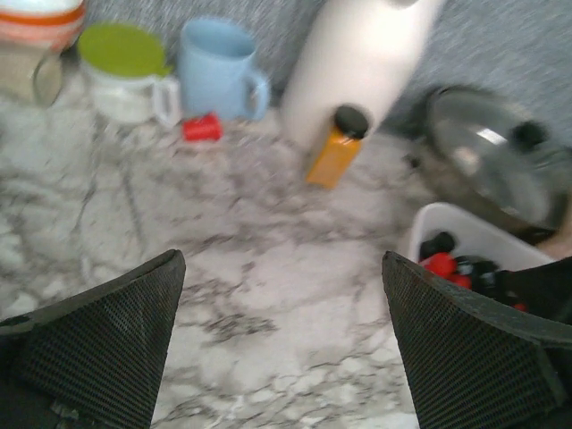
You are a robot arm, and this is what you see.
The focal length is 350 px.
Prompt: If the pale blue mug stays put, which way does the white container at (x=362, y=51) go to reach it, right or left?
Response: left

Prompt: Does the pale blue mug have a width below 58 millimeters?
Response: no

